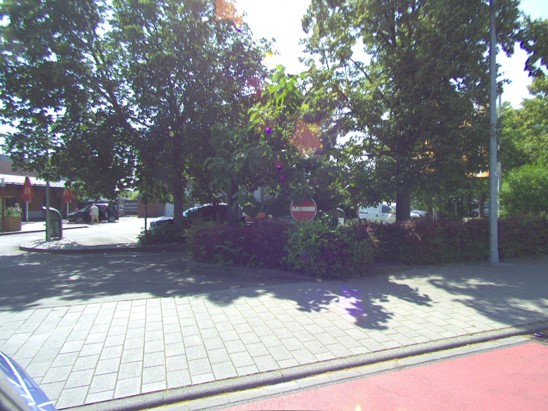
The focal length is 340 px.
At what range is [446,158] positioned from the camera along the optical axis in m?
8.46

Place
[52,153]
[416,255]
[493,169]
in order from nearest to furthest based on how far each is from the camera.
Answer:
[416,255]
[493,169]
[52,153]

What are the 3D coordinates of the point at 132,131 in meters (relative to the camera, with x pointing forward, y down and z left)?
(13.79, -2.86, 5.61)

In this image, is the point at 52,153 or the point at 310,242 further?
the point at 52,153

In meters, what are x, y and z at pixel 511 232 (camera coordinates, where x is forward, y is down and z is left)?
(7.91, 0.61, -5.66)

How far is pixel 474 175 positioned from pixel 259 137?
5930mm

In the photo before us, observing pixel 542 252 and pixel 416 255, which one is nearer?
pixel 416 255

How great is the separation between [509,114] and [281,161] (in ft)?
22.7

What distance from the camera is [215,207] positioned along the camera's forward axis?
15.7 meters

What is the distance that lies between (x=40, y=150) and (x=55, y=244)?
3.65 m

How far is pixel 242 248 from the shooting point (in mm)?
7372

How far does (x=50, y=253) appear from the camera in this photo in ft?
40.5

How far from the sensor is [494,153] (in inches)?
326

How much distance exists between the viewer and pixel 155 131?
41.1 feet

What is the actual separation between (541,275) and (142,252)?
1197cm

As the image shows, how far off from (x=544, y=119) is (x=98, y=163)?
64.3ft

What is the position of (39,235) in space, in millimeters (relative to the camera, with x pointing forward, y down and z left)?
(18925, 1589, 12605)

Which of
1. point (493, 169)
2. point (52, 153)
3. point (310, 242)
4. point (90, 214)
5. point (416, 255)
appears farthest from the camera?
point (90, 214)

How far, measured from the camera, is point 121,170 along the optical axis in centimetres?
1279

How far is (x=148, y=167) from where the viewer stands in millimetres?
13661

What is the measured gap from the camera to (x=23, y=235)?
1928 centimetres

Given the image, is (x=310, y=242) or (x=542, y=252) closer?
(x=310, y=242)

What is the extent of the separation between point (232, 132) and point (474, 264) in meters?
6.67
